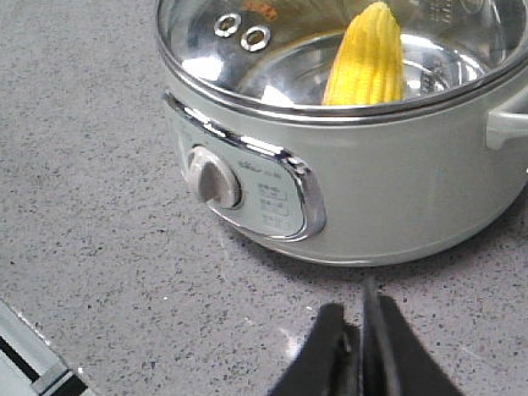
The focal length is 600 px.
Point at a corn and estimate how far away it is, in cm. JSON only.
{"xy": [366, 76], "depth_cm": 37.7}
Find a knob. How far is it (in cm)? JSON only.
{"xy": [210, 177], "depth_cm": 32.9}
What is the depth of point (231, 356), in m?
0.354
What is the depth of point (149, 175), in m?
0.467
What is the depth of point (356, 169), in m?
0.304
